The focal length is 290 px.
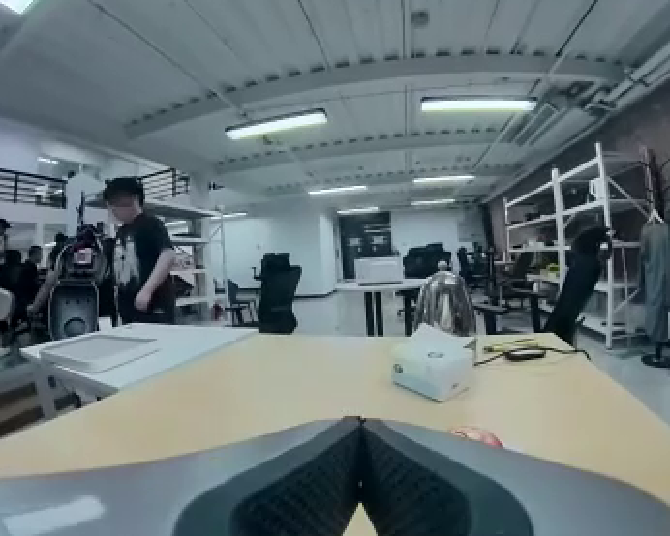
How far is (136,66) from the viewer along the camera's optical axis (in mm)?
2122

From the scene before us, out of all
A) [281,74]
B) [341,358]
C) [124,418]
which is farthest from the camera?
[281,74]

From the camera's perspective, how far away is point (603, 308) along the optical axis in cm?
267.1

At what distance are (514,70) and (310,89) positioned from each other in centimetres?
190.7

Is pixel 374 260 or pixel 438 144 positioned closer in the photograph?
pixel 374 260

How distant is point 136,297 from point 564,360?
197.9cm

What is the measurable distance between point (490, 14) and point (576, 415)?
106.72 inches

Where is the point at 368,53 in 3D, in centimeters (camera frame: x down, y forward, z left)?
(-194.3, 230.8, -26.7)

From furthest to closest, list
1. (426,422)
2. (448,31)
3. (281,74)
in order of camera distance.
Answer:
1. (281,74)
2. (448,31)
3. (426,422)

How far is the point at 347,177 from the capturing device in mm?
5096

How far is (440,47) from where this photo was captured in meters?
2.159

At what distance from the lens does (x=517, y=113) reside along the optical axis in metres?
3.072

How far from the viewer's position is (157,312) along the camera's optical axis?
5.499 ft

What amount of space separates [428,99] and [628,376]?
2.964 m

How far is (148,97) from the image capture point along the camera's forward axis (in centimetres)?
265.1

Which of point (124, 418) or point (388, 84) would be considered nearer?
point (124, 418)

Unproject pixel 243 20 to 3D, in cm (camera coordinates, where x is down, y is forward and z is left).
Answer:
(-186.9, 182.7, 73.4)

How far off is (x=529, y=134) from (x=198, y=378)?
4.462 metres

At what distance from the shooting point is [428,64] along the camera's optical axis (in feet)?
7.529

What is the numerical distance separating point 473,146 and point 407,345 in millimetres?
4650

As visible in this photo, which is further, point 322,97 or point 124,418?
point 322,97

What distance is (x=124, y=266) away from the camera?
1.692 metres

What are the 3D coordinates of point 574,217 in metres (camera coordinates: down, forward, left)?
(-0.650, 2.923, -2.928)
